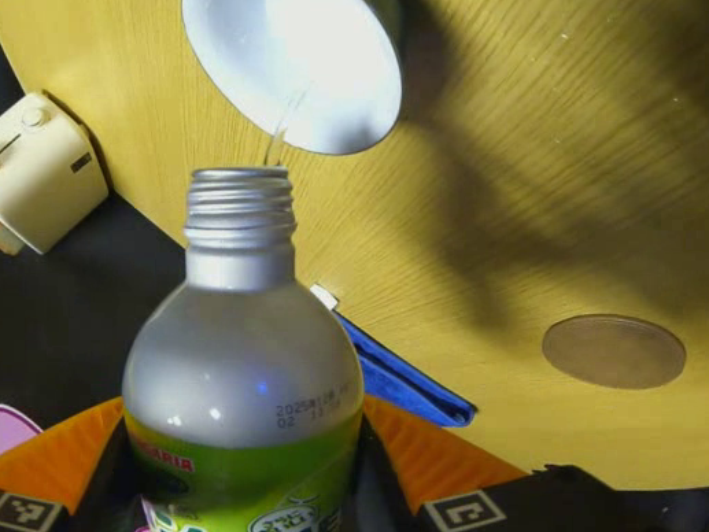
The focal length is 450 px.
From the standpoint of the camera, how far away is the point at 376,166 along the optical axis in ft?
0.725

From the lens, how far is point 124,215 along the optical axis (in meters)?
0.574

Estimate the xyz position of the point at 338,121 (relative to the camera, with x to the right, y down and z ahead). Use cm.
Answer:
(-0.4, -5.1, 13.4)

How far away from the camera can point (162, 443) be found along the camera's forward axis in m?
0.088

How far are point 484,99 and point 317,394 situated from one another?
12.5 centimetres

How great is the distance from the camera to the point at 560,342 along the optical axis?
0.854 ft

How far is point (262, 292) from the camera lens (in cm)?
10.0

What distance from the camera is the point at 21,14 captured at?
0.275 m

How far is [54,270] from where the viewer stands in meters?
0.500

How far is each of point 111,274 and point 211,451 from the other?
1.753ft

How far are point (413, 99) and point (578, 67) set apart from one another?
73 mm

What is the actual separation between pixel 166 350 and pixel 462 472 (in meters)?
0.079

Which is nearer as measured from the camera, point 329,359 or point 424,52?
point 329,359

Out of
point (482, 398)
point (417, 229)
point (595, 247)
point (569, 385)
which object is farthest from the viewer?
point (482, 398)

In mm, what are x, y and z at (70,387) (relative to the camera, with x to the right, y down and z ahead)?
(-324, 180, 435)

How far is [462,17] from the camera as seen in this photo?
11.9 cm

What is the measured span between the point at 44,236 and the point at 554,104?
59.7 centimetres

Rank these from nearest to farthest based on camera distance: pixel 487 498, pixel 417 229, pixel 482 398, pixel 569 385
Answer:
pixel 487 498, pixel 417 229, pixel 569 385, pixel 482 398

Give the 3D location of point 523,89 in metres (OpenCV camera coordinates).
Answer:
(0.061, -0.064, 0.133)

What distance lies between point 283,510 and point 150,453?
1.46 inches

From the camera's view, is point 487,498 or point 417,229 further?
point 417,229

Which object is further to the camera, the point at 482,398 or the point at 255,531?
the point at 482,398

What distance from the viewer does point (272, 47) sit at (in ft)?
0.428
